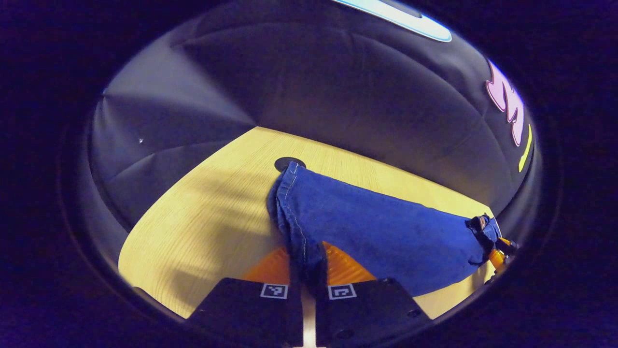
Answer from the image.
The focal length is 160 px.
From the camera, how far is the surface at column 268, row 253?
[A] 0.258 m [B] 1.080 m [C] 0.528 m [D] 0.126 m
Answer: [D]
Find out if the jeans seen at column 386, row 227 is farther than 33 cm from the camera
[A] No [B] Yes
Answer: [A]
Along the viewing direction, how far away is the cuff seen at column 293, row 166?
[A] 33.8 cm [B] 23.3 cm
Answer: [B]
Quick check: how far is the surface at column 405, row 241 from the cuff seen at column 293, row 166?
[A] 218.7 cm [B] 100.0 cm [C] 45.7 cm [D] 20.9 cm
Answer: [D]
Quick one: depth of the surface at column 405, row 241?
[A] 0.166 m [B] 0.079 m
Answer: [A]
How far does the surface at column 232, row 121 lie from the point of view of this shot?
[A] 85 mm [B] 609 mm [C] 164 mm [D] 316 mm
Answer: [D]
